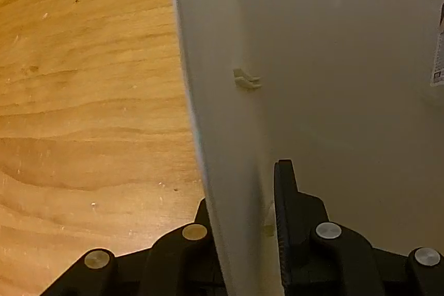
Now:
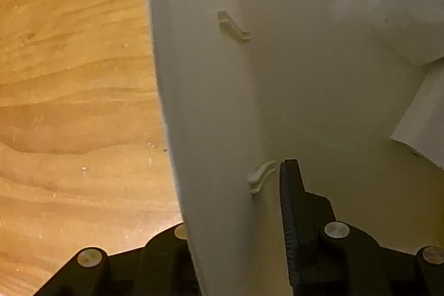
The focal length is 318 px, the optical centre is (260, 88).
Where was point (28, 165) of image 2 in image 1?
[34, 198]
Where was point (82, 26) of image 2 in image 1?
[88, 63]
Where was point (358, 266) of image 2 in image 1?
on the gripper
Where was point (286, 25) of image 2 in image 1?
[294, 72]
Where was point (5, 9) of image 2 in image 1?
[6, 37]
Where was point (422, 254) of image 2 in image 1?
on the gripper
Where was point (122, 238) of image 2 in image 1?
hidden
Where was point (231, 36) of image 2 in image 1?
[243, 87]
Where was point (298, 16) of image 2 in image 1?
[306, 63]
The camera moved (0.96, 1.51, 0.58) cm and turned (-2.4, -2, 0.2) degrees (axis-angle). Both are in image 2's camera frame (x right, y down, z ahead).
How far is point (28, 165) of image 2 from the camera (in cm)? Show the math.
In image 1: (34, 198)
Lens distortion: too large to triangulate
Depth ≈ 16.0 cm
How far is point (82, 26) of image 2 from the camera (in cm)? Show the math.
In image 1: (88, 63)
Lens distortion: too large to triangulate
Depth ≈ 16.0 cm
